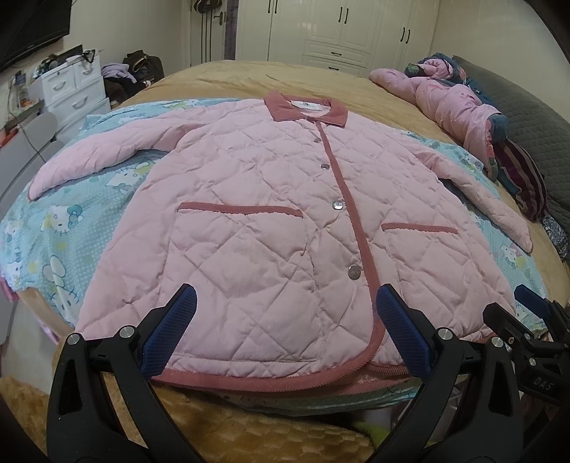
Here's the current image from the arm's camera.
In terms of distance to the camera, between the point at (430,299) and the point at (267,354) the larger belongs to the point at (430,299).
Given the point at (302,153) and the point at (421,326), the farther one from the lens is the point at (302,153).
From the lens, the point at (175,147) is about 355 mm away.
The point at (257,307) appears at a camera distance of 169 mm.
